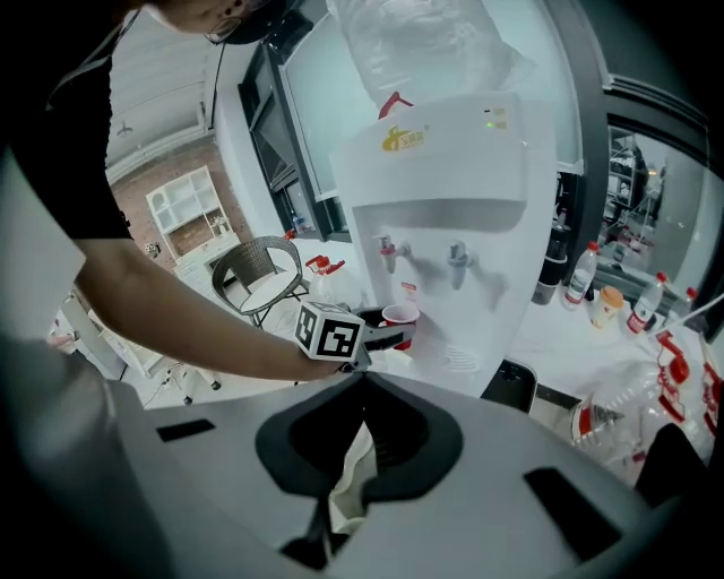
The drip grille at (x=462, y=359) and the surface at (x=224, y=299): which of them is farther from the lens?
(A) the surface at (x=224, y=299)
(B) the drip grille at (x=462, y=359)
A
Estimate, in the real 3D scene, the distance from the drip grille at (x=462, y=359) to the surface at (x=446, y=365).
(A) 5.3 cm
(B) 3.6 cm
B
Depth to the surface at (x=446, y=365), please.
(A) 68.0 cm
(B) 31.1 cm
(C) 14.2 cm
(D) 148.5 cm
B
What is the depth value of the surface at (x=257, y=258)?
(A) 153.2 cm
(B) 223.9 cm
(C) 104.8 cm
C
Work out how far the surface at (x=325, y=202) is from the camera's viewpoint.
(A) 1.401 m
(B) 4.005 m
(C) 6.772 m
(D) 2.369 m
A
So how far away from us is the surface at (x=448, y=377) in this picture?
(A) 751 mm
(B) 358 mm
B
